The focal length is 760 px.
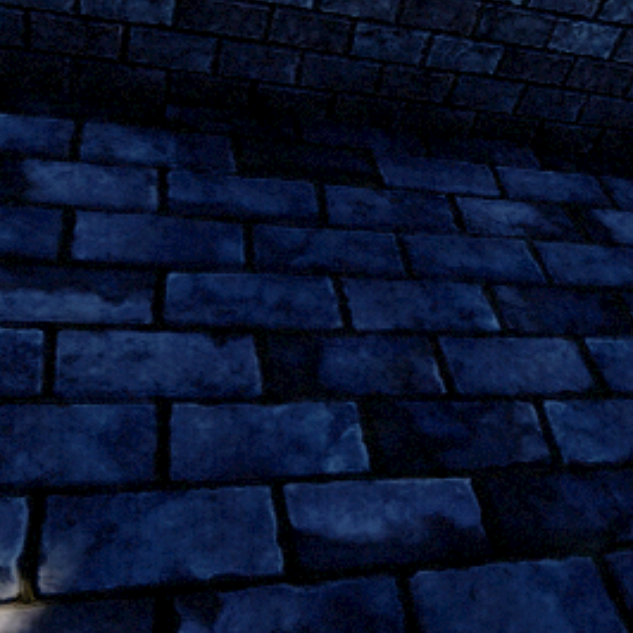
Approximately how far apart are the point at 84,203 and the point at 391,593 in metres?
1.73

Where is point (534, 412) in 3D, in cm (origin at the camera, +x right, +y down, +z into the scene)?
(76, 32, 264)

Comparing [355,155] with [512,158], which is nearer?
[355,155]

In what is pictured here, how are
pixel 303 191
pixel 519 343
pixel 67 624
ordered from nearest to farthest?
pixel 67 624, pixel 519 343, pixel 303 191

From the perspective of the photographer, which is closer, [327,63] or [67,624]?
[67,624]

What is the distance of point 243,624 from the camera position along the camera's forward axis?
197cm

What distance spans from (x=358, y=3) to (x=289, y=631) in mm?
2419

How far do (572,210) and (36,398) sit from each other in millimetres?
2535

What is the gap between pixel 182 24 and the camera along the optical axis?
122 inches

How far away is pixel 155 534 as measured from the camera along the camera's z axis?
2065mm

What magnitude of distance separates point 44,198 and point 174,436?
1.11 meters

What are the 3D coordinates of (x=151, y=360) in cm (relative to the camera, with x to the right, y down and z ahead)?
(-50, 12, 243)

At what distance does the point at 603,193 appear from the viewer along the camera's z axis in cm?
371

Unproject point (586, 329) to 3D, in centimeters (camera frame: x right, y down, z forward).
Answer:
(110, 4, 301)

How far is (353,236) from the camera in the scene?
3028mm

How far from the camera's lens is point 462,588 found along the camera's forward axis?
213cm

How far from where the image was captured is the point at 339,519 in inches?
87.2

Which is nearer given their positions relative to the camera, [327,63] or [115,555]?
[115,555]

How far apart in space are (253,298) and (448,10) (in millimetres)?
1603

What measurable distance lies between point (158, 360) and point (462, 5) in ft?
6.68

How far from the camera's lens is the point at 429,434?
249 cm

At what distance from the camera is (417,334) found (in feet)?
9.12

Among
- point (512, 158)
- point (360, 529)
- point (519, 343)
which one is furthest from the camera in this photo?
point (512, 158)
